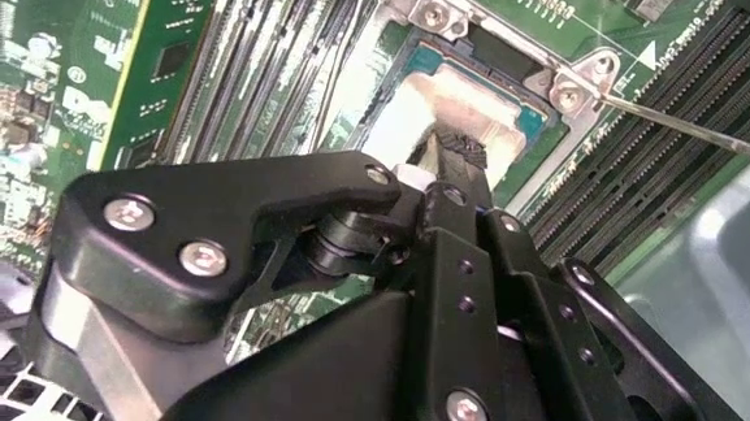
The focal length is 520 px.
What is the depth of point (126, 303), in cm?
6.4
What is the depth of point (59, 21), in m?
0.153
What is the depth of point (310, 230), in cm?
10.8
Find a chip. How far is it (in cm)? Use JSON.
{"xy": [174, 55], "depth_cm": 13.9}
